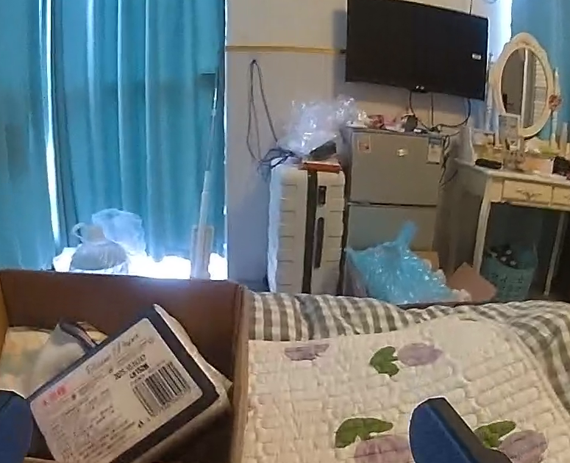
Prompt: Distance, pixel x=140, y=159 to the dark flat package at x=129, y=397? Give it in m.
Response: 2.08

Prompt: Could you estimate how far pixel x=507, y=108 is from the camera? Give it in m.
Response: 2.03

Prompt: Has pixel x=108, y=178 got more than 0.9 m of space between it and the camera?
Response: yes

